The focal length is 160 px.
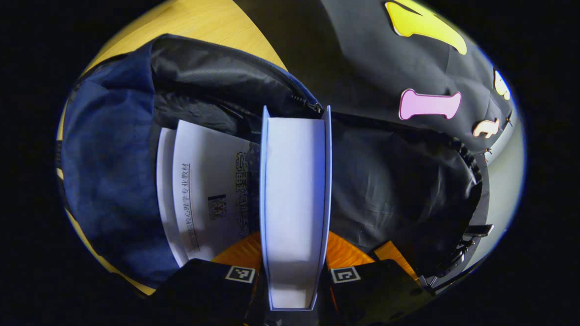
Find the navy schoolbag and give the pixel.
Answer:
[107,152]

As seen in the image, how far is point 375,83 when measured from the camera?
0.36 meters

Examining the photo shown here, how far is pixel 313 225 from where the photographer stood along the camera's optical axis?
89 millimetres

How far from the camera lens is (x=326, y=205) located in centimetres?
8.8

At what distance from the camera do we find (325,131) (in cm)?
9.6

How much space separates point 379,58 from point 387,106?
18.4 cm

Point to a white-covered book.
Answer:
(205, 191)

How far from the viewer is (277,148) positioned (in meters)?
0.10

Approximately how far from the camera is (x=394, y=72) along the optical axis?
307 mm

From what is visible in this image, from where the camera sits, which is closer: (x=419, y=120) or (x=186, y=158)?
(x=186, y=158)

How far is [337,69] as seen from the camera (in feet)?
1.17

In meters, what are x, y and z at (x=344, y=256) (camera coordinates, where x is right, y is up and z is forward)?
(0.037, -0.072, 0.084)

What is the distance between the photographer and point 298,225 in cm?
9.0

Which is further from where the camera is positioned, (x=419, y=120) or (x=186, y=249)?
(x=419, y=120)

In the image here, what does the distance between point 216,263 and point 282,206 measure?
5.8 centimetres

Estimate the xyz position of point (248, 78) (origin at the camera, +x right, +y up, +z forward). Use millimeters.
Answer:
(-37, 85, 117)

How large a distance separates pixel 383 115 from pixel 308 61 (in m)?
0.31

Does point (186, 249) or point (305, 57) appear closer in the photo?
point (186, 249)

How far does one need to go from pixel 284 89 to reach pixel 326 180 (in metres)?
0.12
